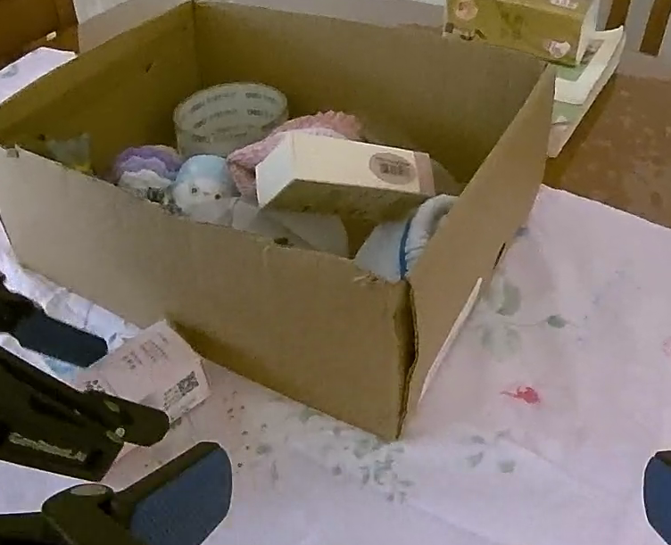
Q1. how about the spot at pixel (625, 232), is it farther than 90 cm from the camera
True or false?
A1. false

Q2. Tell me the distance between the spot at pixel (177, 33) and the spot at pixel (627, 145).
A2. 37.1 cm

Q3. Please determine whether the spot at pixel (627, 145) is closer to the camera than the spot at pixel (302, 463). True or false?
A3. false

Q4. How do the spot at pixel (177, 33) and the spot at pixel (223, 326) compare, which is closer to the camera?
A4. the spot at pixel (223, 326)

